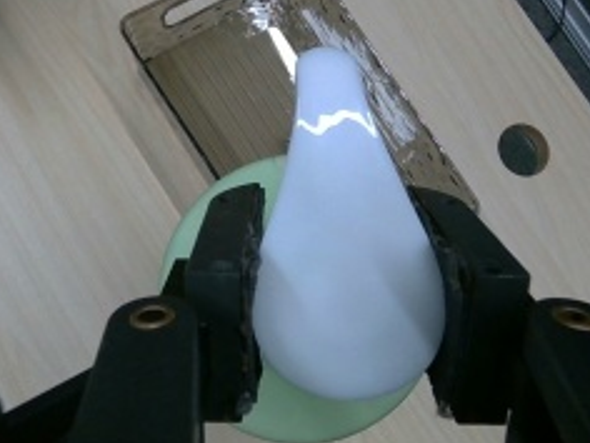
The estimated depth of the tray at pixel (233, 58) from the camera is 47.2 centimetres.
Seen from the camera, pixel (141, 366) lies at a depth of 6.2 centimetres.
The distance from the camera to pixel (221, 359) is 8.0 centimetres.
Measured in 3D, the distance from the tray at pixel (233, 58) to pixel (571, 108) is 31.7 centimetres.
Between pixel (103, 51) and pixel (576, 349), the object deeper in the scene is pixel (103, 51).
